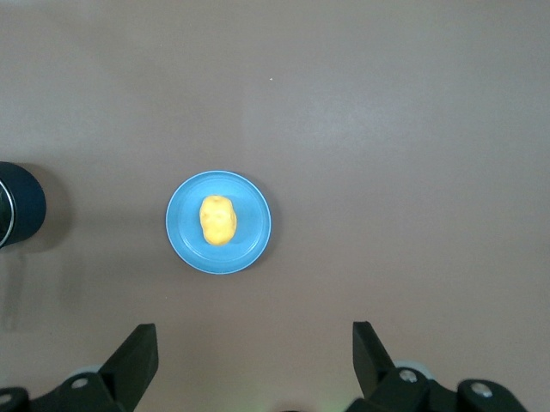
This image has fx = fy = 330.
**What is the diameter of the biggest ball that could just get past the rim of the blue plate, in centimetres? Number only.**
18.3

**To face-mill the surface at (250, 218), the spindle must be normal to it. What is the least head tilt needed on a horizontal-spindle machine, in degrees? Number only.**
85

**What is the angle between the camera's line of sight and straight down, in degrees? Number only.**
8

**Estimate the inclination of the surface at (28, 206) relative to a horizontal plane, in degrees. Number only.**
88

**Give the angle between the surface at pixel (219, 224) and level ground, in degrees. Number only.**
9

